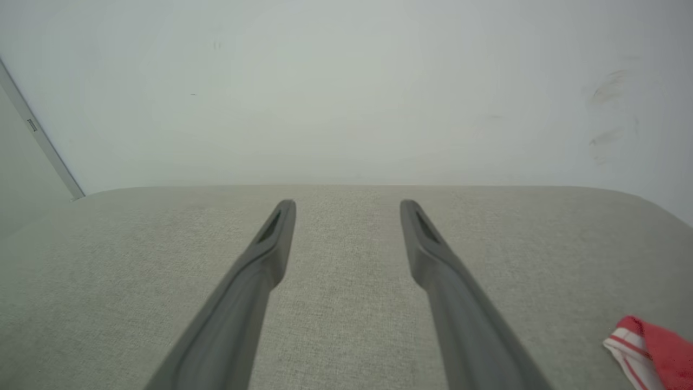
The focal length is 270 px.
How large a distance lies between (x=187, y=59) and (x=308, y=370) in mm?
655

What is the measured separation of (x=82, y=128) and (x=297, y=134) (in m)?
0.680

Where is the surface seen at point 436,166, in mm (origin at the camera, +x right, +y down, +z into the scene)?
(200, -57, 585)

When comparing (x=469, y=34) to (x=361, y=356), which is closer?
(x=361, y=356)

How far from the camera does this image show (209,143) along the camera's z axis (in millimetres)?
673

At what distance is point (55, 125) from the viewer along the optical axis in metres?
0.769

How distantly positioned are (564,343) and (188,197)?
561mm

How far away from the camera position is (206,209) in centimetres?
43.8

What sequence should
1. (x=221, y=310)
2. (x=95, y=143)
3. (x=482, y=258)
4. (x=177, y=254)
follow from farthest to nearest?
(x=95, y=143) > (x=177, y=254) > (x=482, y=258) > (x=221, y=310)

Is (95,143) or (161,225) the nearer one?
(161,225)

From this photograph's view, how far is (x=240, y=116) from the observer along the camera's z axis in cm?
61.8

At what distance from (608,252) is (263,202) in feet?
1.476

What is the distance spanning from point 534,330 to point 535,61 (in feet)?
1.500

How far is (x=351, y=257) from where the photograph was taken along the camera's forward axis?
29.9cm

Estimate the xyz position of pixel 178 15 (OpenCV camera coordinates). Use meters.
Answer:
(-0.347, -0.367, 0.534)

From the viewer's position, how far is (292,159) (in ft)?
2.114

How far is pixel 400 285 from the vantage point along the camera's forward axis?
257 millimetres

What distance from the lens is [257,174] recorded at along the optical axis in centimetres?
68.6

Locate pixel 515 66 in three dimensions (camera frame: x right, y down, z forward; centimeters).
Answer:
(30.2, -22.3, 46.3)

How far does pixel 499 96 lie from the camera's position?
0.492 m

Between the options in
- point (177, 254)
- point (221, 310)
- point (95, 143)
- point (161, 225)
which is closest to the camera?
point (221, 310)

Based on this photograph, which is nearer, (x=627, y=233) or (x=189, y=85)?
(x=627, y=233)

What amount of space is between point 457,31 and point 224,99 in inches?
19.63
